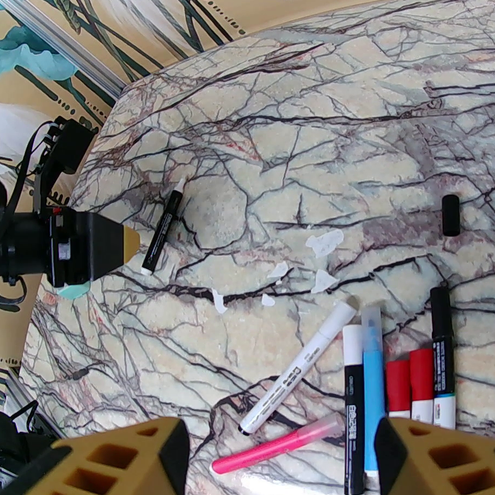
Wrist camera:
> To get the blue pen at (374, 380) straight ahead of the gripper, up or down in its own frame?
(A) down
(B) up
A
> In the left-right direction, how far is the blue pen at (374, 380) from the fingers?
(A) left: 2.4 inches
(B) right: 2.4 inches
B
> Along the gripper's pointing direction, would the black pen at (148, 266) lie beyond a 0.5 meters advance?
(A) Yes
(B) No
B
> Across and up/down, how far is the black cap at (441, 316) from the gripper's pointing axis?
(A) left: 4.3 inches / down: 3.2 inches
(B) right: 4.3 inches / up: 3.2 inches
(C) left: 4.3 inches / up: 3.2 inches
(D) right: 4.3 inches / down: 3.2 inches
D
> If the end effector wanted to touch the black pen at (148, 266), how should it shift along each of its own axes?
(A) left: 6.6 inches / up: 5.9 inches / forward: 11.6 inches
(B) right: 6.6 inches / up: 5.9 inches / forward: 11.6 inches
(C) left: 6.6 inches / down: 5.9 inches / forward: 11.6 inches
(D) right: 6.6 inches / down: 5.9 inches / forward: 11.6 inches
C
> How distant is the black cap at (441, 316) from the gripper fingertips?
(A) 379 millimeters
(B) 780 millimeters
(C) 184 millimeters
C
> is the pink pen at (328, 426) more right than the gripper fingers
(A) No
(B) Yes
B
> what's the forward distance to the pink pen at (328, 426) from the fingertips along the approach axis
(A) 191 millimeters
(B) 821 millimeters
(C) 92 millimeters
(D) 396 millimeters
C
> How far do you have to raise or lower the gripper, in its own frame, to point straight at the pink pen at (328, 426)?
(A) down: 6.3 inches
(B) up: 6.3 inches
A
